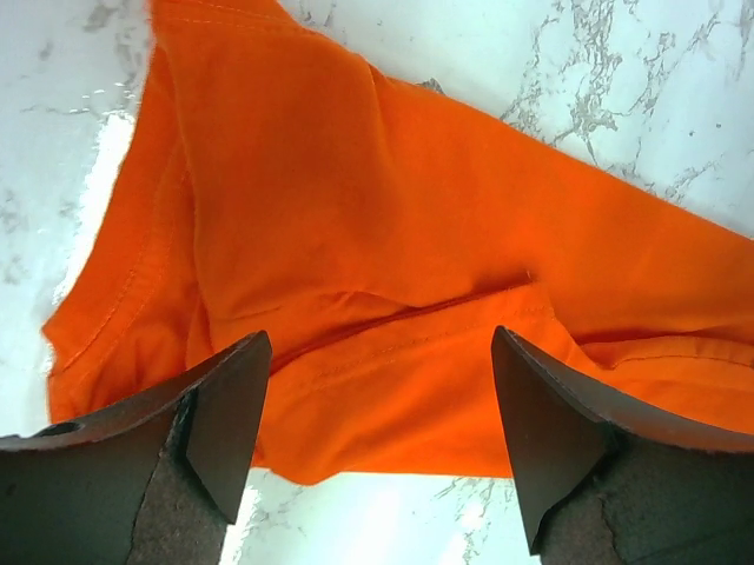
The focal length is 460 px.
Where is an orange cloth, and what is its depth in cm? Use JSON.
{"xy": [310, 199], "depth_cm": 18.3}
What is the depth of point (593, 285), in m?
0.27
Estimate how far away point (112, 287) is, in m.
0.18
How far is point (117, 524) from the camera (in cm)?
6.5
